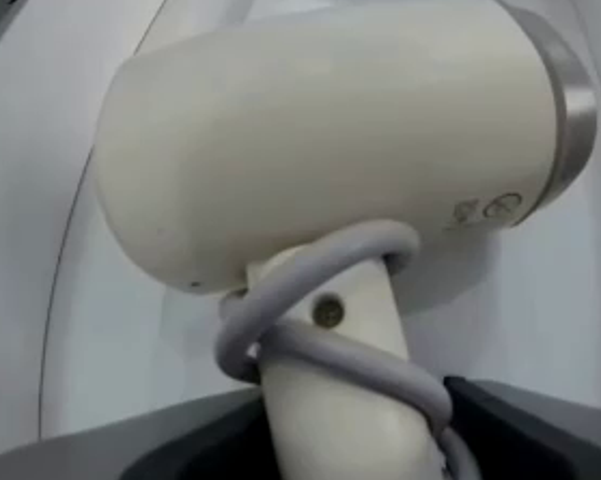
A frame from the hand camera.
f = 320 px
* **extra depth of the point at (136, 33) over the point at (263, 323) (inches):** 5
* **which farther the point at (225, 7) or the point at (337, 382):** point at (225, 7)
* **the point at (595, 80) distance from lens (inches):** 5
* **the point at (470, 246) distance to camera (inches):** 5
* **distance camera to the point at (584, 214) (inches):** 5
